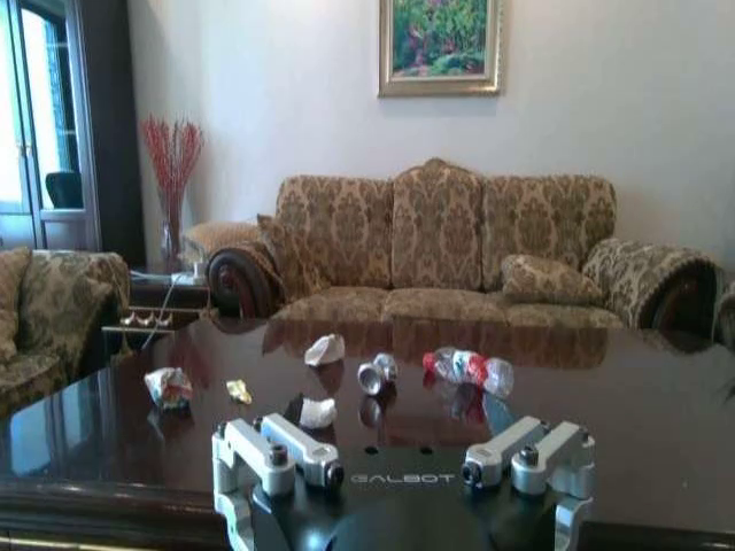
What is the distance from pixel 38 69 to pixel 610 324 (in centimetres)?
345.3

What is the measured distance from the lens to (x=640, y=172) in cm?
232.9

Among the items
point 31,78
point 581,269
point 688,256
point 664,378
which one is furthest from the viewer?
point 31,78

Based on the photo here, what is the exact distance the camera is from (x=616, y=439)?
620 mm

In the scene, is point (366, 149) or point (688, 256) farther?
point (366, 149)

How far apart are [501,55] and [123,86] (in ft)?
8.434

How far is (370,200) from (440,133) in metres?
0.614

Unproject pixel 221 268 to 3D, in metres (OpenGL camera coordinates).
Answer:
(-0.718, 0.052, -1.793)

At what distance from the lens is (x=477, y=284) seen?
7.162ft

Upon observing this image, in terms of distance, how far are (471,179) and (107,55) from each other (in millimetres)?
2450

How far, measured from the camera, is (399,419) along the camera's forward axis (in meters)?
0.674

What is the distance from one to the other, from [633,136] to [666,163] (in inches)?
9.47

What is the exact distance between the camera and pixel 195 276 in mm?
1916

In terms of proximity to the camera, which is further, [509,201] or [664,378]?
[509,201]

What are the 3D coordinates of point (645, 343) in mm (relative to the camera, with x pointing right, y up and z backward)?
(804, -134, -1077)

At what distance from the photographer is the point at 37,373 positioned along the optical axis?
1121mm

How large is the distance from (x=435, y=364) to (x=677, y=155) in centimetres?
237.9

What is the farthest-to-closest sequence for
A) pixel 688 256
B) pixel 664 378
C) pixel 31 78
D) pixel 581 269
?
pixel 31 78, pixel 581 269, pixel 688 256, pixel 664 378

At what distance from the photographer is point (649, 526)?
45.4 centimetres

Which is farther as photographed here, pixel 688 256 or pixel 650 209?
pixel 650 209

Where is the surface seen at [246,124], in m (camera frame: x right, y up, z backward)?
(-0.880, 0.840, -2.642)

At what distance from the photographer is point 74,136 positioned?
2.430 metres

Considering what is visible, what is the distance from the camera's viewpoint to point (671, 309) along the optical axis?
1.552m
